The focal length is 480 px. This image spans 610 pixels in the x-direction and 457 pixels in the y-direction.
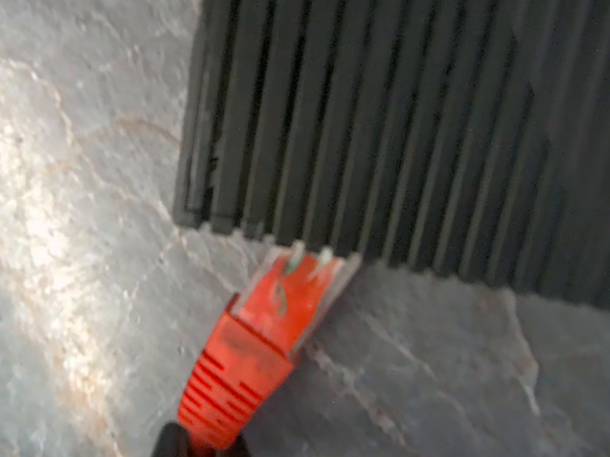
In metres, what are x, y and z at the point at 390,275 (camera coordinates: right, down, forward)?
(0.014, 0.007, 0.093)

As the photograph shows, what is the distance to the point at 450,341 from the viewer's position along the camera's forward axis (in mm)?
97

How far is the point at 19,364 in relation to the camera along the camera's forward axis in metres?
0.097

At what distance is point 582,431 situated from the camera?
101mm

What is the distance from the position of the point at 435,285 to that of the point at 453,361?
0.014 m

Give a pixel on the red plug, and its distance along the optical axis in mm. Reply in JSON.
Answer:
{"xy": [268, 327], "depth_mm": 82}

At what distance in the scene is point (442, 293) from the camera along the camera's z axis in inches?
3.71

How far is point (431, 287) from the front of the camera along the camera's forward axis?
0.094m

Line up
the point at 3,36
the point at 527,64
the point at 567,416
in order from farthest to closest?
the point at 567,416, the point at 3,36, the point at 527,64

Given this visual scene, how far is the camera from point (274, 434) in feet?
0.332

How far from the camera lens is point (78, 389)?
0.099 m

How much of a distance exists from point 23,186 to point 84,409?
46mm

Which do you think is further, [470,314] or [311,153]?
[470,314]

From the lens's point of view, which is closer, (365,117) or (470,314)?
(365,117)

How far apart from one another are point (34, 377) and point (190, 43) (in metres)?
0.074

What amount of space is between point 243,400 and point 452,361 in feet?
0.125

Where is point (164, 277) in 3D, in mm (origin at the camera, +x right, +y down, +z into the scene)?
(-27, 9, 92)

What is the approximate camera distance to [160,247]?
0.091m
